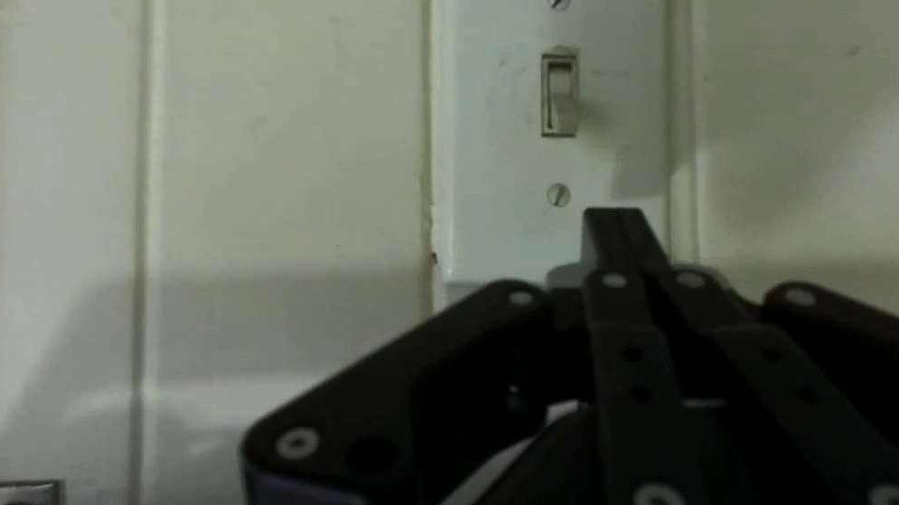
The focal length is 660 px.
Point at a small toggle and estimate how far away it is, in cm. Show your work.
Position in the image: (564, 111)
Opposite edges: (560, 51), (560, 136)
Apparent span = 136 - 51 = 85 px
True span: about 2.6 cm
Depth = focal length * true span / apparent span = 660 * 2.6 / 85 = 20.2 cm
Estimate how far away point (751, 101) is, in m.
0.210
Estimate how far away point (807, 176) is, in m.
0.210
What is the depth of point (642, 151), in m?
0.204
